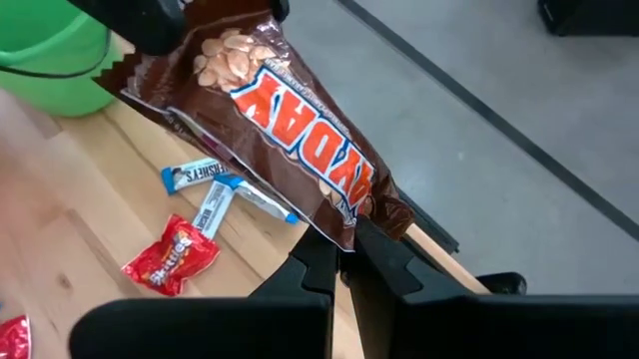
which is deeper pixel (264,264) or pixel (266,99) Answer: That would be pixel (264,264).
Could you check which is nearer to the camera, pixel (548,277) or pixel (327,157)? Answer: Pixel (327,157) is nearer.
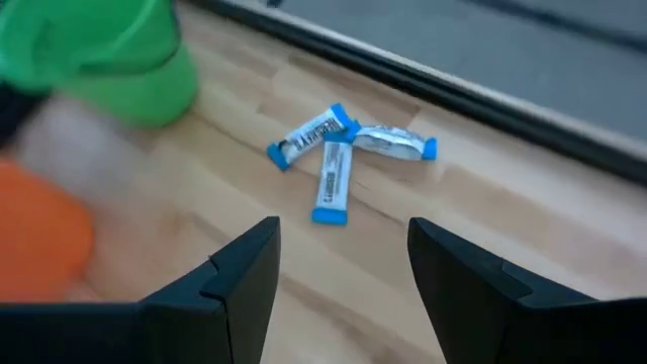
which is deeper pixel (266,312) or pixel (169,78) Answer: That would be pixel (169,78).
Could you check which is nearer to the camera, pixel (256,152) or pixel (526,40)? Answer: Pixel (256,152) is nearer.
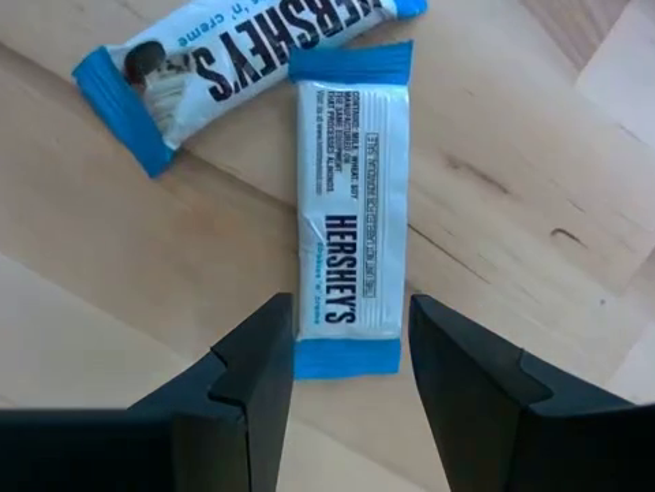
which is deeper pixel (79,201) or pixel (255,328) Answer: That would be pixel (79,201).
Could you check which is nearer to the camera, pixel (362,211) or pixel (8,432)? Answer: Pixel (8,432) is nearer.
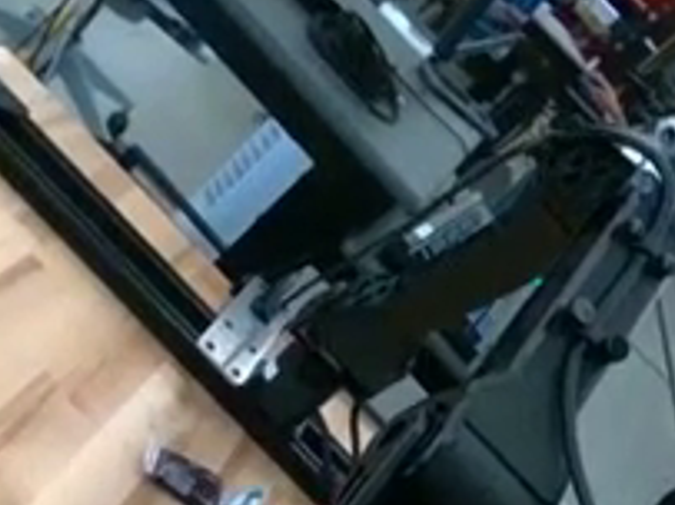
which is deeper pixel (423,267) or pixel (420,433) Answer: That would be pixel (423,267).
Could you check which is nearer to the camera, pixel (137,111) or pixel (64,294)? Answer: Pixel (64,294) is nearer.
